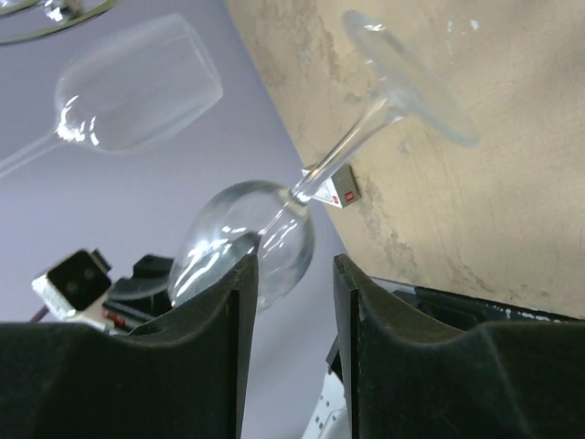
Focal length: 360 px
What's the depth to the point at x=392, y=135? Tell me briefly. It's about 38.5 centimeters away.
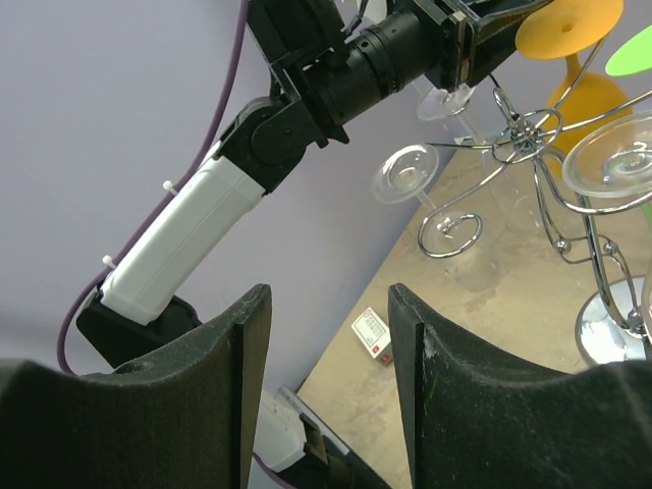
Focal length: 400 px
What's the depth to the point at x=33, y=119? Tell me briefly. It's about 62.5 centimeters away.
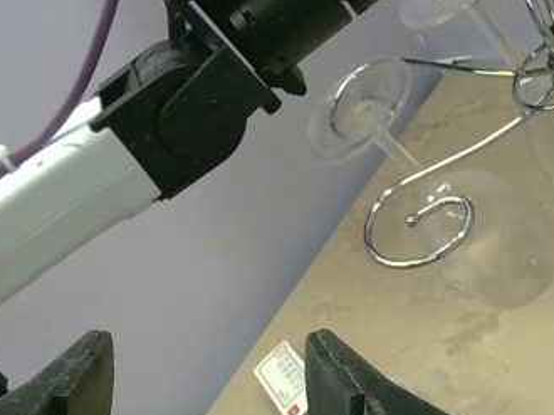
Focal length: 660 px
What's the depth to the point at x=93, y=271? Tell me briefly. It's about 78.4 centimeters away.
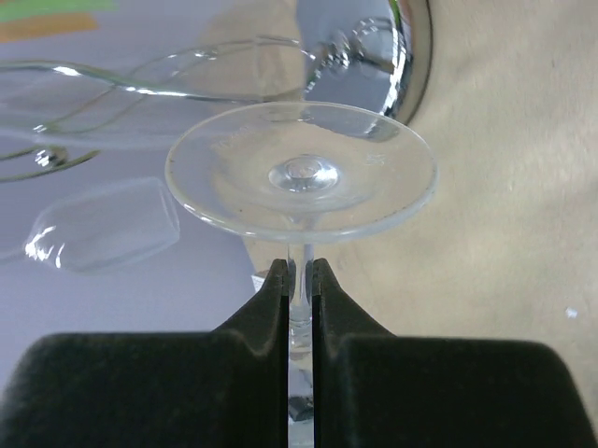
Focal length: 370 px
What's the depth to the point at x=535, y=116? Tell me briefly. It's about 19.5 centimeters away.
